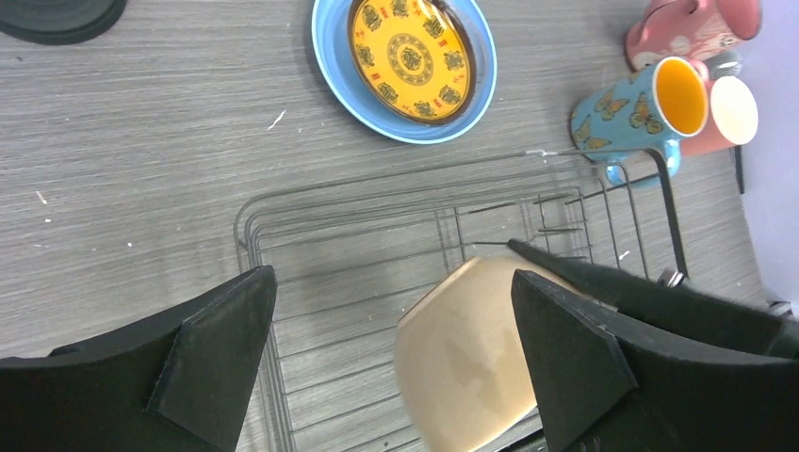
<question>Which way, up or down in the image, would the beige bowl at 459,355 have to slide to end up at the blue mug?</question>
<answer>up</answer>
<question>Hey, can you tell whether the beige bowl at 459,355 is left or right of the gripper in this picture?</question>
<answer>right</answer>
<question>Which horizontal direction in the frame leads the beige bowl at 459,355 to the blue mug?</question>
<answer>right</answer>
